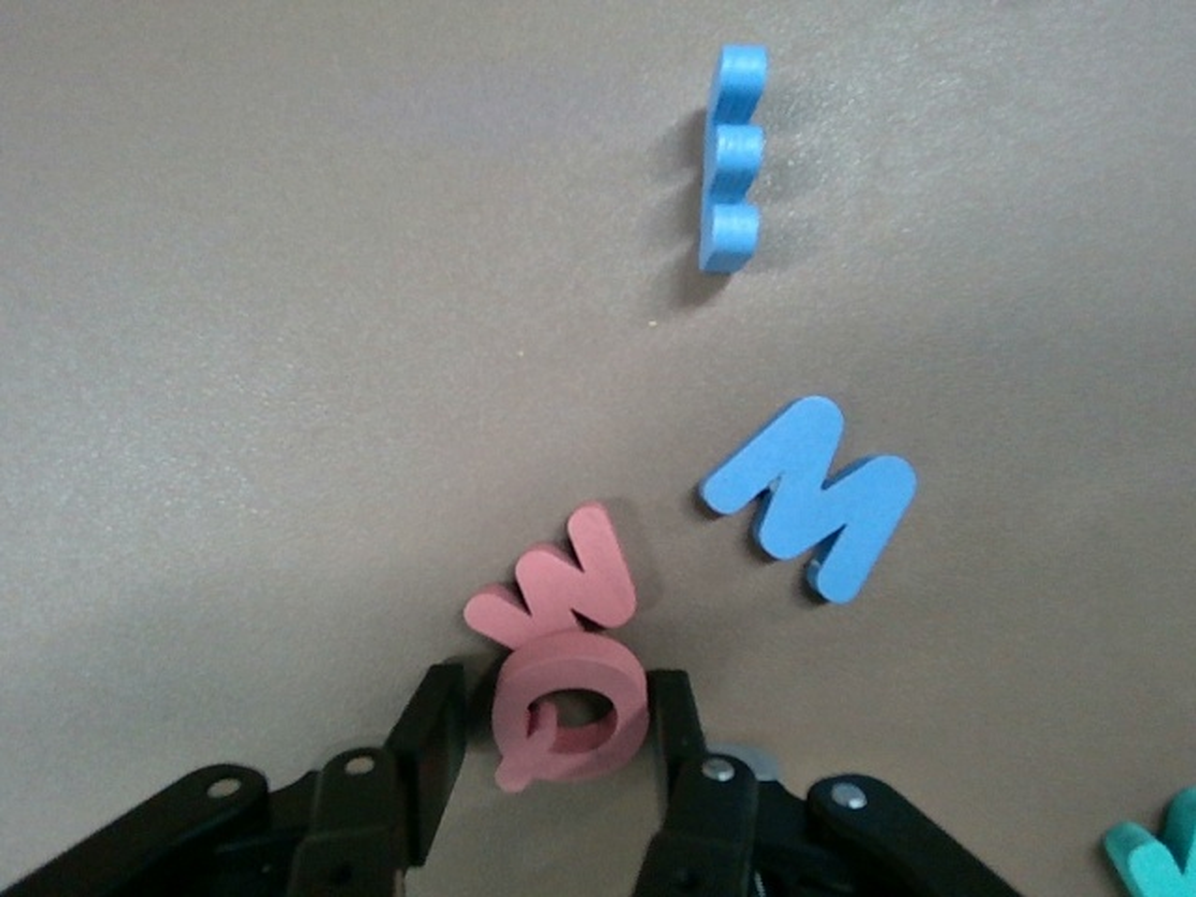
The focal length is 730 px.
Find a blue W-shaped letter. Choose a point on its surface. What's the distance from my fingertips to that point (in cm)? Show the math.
Where the fingertips would meet: pixel (558, 730), depth ~ 16.4 cm
Blue W-shaped letter: pixel (849, 512), depth ~ 14.5 cm
Forward = object depth - fingertip depth = 14.5 - 16.4 = -1.9 cm
Right of the fingertips ~ 6.0 cm
Down from the fingertips ~ -5.1 cm
Distance = sqrt(forward**2 + right**2 + down**2) = sqrt((-1.9)**2 + 6.0**2 + (-5.1)**2) = 8.1 cm
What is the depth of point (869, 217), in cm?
14.8
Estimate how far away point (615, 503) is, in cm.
15.3
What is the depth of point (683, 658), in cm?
15.5
